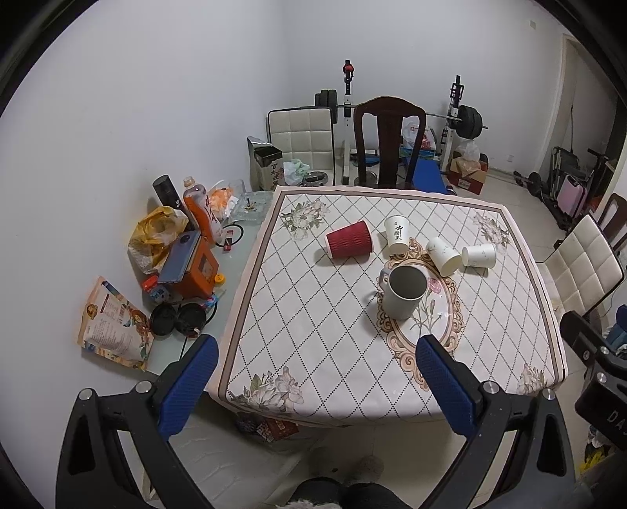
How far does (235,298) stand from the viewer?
0.566 meters

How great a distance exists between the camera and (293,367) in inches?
17.86

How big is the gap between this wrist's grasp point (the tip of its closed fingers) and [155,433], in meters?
0.098

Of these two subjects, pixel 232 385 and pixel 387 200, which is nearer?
pixel 232 385

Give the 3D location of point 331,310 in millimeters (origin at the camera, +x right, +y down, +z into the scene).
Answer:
(35, 104, 529)

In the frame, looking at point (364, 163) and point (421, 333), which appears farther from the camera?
point (364, 163)

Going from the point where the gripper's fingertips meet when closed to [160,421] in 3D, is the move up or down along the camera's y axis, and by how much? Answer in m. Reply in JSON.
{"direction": "down", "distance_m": 0.019}

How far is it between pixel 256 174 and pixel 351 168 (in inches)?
50.26

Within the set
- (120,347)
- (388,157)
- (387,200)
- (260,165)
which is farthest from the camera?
(388,157)

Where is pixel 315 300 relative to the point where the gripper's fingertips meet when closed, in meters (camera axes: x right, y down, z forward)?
(0.000, 0.048, 0.419)

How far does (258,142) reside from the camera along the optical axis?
1136 millimetres

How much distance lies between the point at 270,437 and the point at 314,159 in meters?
1.465

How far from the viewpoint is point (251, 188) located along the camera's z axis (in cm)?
124.5

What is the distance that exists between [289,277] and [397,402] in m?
0.382

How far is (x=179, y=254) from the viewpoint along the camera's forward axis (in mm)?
504

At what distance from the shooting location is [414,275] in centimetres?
46.3

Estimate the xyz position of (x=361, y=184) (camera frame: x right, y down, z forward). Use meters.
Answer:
(0.285, -0.491, 1.406)

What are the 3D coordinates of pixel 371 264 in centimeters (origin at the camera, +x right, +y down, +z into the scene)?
(14.1, 0.2, 60.0)

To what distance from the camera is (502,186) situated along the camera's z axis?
2015 mm

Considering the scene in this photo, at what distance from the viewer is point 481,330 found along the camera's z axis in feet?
1.494

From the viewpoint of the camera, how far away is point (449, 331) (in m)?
0.467

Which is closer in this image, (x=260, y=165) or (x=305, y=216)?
(x=305, y=216)

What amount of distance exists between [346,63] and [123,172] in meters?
1.914

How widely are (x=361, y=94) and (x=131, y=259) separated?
2.207 meters

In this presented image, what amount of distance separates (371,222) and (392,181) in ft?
2.642

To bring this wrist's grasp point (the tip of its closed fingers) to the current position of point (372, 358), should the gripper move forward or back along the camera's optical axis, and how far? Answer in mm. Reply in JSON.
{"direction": "forward", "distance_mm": 322}

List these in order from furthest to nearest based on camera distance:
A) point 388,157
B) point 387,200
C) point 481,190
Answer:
point 481,190, point 388,157, point 387,200
